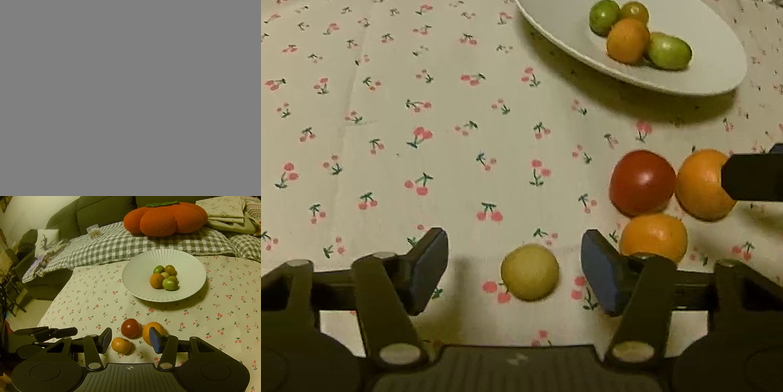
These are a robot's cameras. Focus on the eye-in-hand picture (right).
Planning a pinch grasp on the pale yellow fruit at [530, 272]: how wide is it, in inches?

My estimate is 1.1 inches.

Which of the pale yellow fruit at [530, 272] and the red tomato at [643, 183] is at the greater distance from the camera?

The red tomato is farther.

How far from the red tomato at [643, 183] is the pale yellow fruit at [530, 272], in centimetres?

Looks like 7.9 centimetres.

